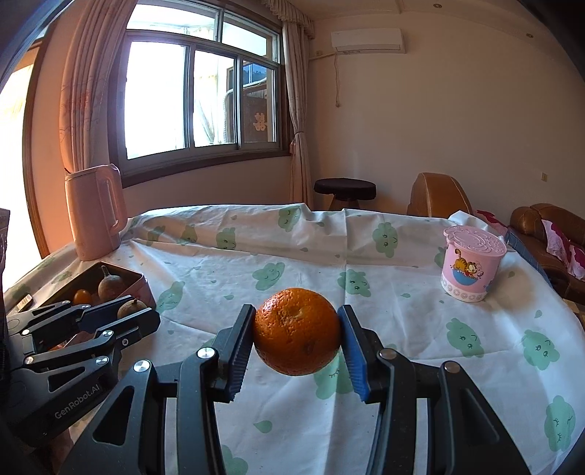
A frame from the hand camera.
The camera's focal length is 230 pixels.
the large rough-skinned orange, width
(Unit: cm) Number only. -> 4.1
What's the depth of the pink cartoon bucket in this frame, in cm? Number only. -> 21.6
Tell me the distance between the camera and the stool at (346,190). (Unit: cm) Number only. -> 191.9
